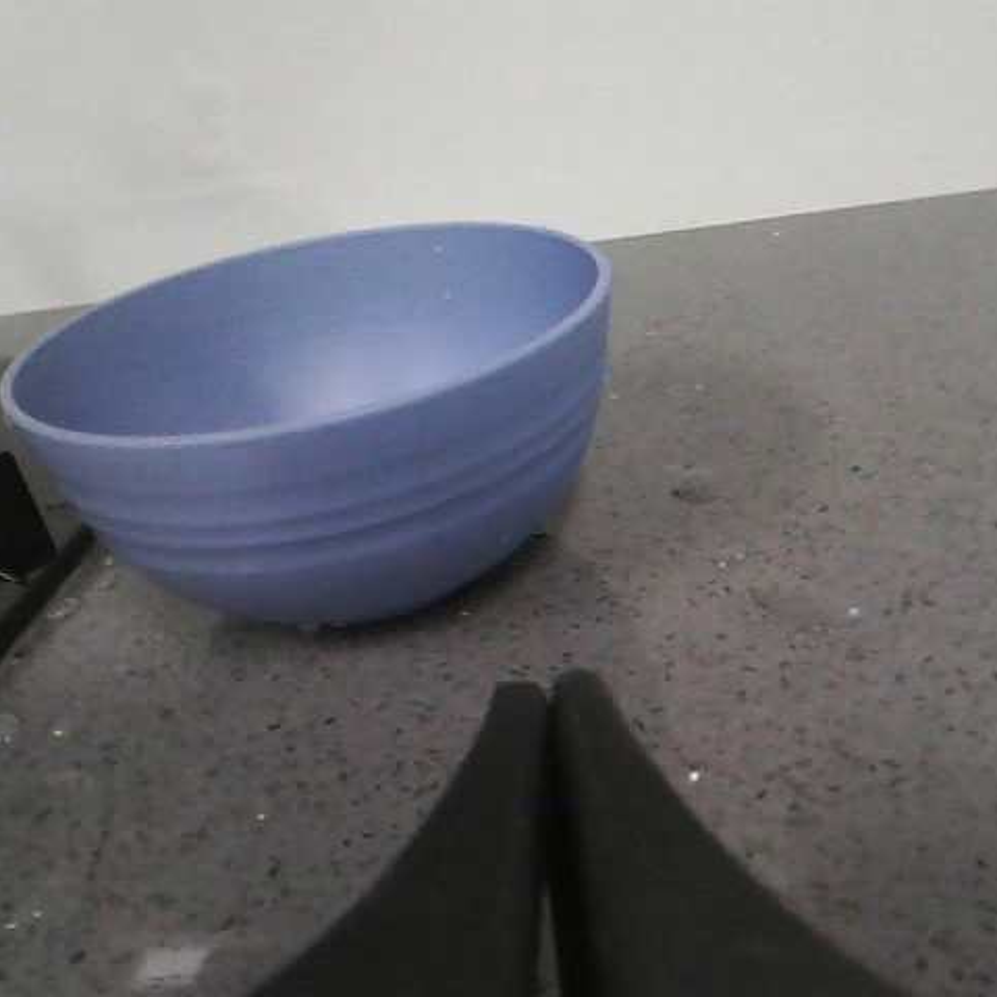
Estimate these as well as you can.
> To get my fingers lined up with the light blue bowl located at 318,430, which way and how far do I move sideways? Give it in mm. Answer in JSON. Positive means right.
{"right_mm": -43}
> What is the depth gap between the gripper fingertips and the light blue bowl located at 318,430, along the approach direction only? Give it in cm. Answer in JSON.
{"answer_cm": 8.3}
